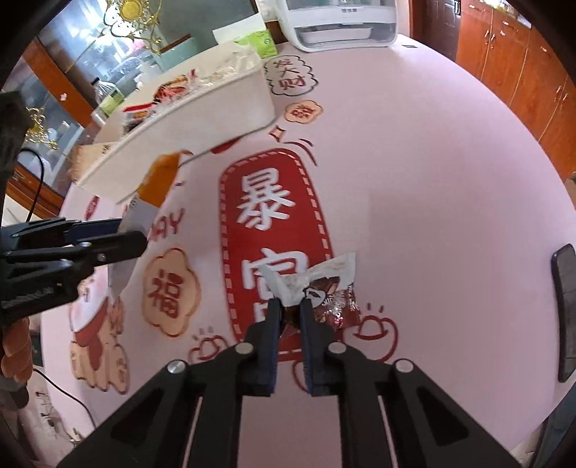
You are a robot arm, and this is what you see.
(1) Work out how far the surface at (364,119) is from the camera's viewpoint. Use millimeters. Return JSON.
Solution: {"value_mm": 216}
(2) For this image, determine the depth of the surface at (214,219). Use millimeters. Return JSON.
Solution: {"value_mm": 207}
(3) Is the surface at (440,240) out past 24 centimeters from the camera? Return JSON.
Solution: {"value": false}
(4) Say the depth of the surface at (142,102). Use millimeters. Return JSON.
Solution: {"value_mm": 304}
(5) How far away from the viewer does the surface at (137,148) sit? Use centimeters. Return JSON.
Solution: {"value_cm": 19.9}
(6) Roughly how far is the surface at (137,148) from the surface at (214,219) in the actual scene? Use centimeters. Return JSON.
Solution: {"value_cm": 14.2}
